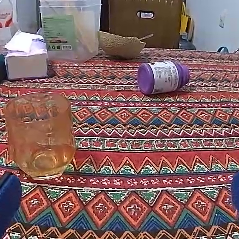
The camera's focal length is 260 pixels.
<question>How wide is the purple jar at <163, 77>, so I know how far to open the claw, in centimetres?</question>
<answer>Something like 6.5 cm.</answer>
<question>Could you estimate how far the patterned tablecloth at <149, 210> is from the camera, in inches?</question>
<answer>About 10.2 in.</answer>
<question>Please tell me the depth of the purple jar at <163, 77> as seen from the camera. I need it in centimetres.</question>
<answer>About 50.1 cm.</answer>
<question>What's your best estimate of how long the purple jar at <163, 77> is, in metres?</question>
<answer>around 0.110 m</answer>
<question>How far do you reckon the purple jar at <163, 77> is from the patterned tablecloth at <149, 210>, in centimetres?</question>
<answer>Somewhere around 29.5 cm.</answer>
